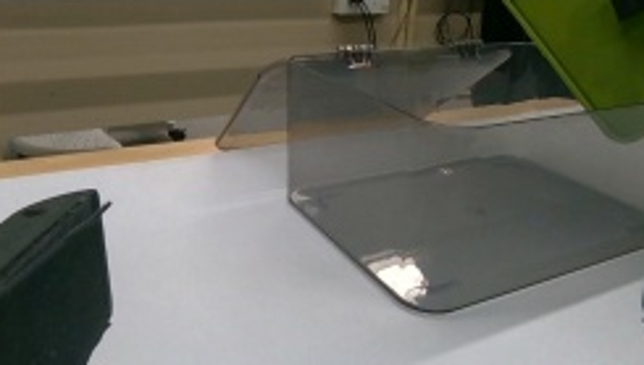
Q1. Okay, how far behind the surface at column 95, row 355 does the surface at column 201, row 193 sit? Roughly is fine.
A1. The gap is 159 millimetres.

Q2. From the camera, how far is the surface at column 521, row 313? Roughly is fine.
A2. The camera is 287 millimetres from the surface at column 521, row 313.

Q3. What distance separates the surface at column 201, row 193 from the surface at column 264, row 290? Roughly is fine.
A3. About 129 millimetres.

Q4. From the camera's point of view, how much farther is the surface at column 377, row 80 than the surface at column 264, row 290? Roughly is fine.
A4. My estimate is 118 millimetres.

